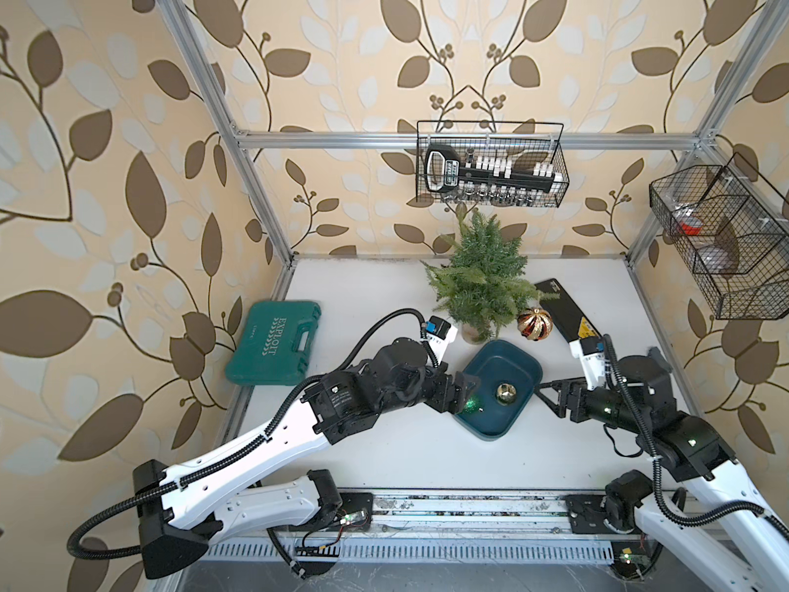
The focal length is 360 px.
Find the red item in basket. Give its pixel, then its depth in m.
(686, 230), 0.833 m
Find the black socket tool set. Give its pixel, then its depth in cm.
(448, 169), 85.9 cm
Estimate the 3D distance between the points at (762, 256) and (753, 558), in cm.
55.7
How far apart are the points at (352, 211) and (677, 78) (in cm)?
90.2
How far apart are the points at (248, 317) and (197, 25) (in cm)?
68.6
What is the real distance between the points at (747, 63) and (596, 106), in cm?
30.3
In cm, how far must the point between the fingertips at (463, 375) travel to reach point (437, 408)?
10.8
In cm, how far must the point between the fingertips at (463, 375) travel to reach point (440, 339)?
12.5
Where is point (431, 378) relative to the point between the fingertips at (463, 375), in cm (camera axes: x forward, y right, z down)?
-11.4, -5.7, -2.2
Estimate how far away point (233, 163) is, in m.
0.974
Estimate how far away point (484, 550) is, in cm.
72.0
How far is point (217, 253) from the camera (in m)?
0.921
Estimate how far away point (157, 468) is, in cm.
42.4
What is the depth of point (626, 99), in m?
0.871
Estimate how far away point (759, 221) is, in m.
0.739
